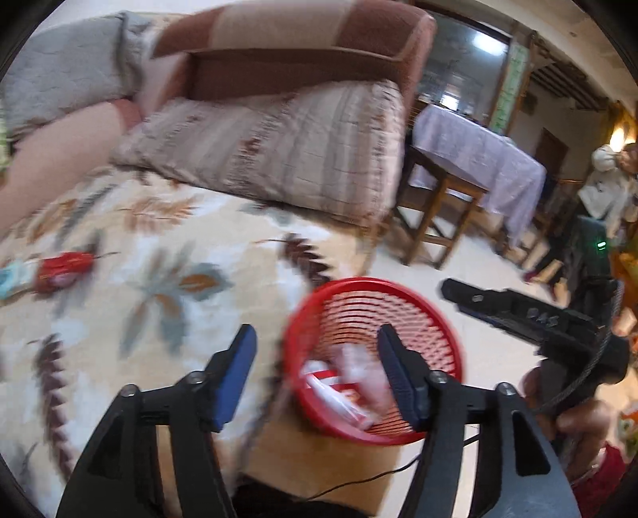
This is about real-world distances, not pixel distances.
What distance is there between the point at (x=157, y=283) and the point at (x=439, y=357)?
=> Just about 14.3 inches.
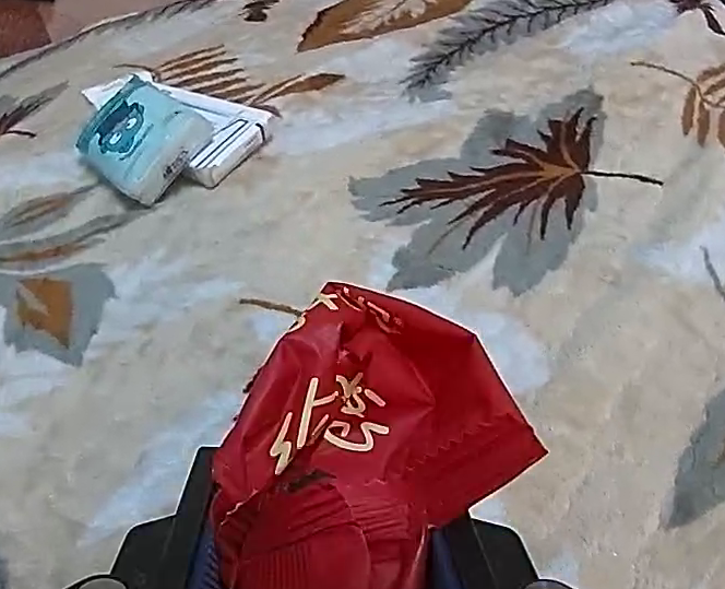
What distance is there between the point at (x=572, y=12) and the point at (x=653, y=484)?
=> Just about 15.4 inches.
